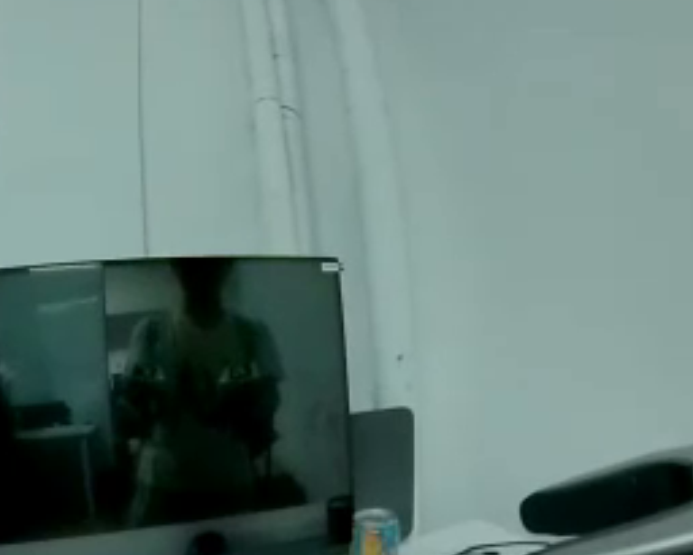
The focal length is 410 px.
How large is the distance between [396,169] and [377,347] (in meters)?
0.34

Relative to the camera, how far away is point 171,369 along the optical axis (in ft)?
1.28

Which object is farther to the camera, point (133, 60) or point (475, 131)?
point (475, 131)

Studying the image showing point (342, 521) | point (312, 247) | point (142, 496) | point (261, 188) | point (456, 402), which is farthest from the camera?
point (456, 402)

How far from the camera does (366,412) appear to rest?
0.61 m

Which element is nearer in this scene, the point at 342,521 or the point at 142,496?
the point at 142,496

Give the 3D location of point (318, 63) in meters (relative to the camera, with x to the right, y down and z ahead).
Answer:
(-0.044, -0.464, 0.891)

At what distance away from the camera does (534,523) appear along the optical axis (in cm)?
20.0

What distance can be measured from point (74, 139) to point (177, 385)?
0.50 meters

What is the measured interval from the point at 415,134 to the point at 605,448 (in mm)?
713

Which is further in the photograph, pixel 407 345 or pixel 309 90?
pixel 309 90

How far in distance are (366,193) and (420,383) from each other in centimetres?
37.5

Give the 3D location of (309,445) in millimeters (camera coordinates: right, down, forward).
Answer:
(-37, 194, 449)

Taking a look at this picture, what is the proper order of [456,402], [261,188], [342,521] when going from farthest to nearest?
[456,402] > [261,188] > [342,521]

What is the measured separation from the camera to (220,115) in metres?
0.75

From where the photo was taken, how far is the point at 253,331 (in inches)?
17.48

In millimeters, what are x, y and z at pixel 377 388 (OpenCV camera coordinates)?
(60, 195, 727)

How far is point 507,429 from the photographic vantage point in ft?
2.47

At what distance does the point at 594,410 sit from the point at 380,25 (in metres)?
0.93

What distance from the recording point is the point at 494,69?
82.2 cm

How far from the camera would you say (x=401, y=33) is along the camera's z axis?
1026 millimetres

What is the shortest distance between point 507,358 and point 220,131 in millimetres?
672

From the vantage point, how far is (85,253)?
1.867 ft
